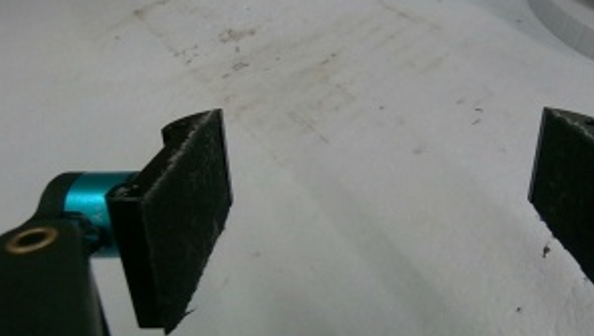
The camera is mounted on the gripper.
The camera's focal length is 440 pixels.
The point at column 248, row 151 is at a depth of 20.0 centimeters.
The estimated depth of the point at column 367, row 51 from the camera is 23.6 centimeters.
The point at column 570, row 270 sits 14.3 centimeters from the camera.
